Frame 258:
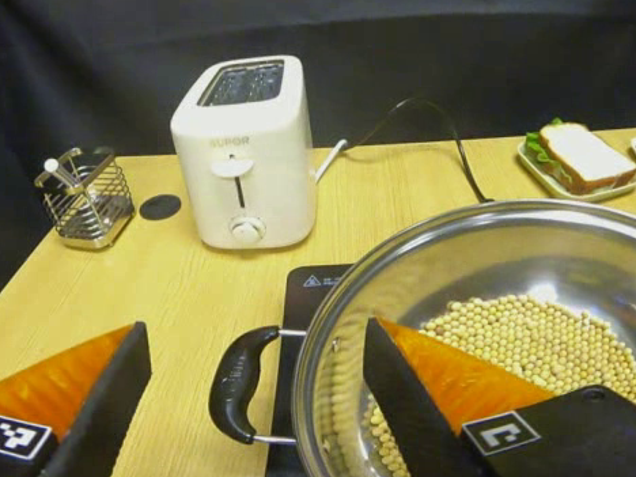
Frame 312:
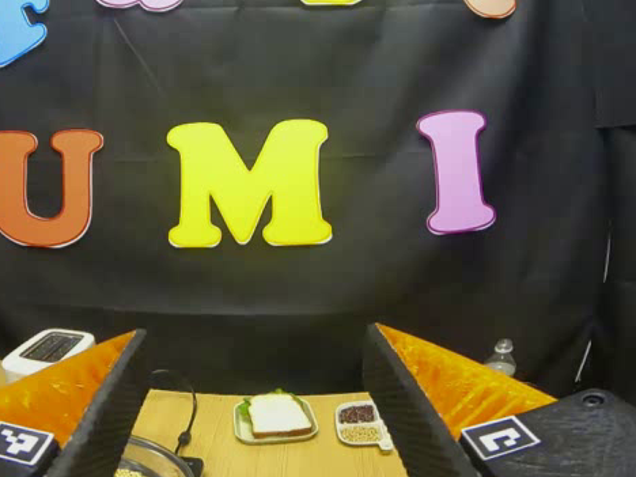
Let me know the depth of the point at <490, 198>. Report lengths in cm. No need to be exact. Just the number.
92
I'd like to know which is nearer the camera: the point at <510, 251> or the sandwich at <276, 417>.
sandwich at <276, 417>
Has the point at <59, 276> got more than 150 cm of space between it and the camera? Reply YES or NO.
NO
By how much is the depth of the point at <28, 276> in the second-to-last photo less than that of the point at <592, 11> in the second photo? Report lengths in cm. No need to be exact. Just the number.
41
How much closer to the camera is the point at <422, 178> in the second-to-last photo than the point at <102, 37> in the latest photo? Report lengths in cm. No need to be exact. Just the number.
25
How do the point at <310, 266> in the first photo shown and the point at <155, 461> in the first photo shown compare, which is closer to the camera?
point at <155, 461> in the first photo shown
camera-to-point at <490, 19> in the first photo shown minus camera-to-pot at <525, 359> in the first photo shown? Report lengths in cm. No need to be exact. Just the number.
29
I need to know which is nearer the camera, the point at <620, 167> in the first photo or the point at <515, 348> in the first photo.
point at <515, 348> in the first photo
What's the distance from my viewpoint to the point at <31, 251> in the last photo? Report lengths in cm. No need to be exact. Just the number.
82
